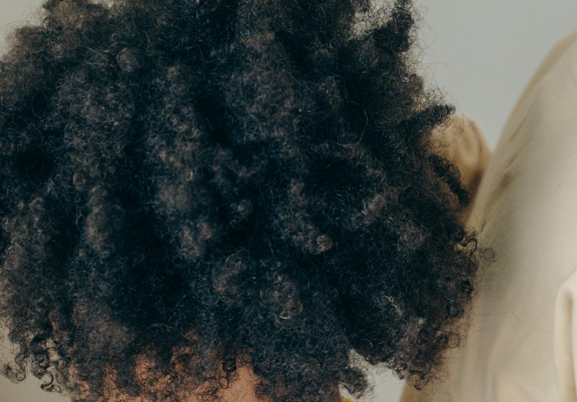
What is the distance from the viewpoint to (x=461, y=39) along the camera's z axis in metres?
1.18

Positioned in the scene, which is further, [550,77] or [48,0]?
[550,77]

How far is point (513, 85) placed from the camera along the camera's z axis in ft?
4.03

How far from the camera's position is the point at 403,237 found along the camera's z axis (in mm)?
542

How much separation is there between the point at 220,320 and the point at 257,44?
0.56 ft

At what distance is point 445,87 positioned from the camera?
1219 mm

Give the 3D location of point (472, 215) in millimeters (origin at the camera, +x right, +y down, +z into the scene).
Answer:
(166, 13, 810)

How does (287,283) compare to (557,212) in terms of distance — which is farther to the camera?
(557,212)

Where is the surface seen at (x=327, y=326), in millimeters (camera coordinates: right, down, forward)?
(24, 77, 542)

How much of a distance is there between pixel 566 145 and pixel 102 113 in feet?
1.21

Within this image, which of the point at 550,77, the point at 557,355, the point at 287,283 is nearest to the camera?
the point at 287,283

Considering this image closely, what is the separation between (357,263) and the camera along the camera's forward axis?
0.56 m

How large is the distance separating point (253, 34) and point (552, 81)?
0.36 meters

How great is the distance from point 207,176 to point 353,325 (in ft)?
0.53

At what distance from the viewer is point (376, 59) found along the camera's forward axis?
0.56 metres

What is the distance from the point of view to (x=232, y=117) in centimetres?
51

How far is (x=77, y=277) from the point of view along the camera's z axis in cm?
52

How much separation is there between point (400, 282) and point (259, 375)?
0.36ft

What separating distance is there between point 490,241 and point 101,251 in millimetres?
359

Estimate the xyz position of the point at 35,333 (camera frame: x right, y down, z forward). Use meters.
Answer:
(-0.17, 0.09, 0.58)

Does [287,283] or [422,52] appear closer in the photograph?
[287,283]

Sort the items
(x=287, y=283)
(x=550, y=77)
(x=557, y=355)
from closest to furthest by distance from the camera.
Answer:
1. (x=287, y=283)
2. (x=557, y=355)
3. (x=550, y=77)

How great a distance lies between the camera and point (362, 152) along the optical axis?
523mm
